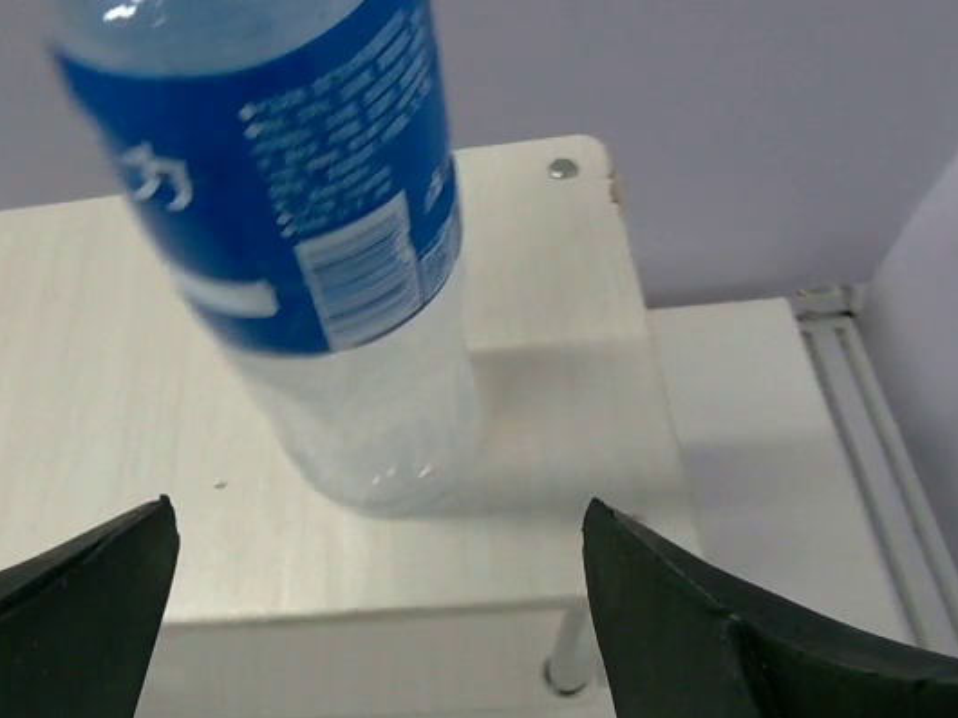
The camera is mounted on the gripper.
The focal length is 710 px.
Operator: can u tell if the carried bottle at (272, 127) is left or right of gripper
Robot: left
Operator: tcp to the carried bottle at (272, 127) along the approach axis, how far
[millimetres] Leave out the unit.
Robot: 20
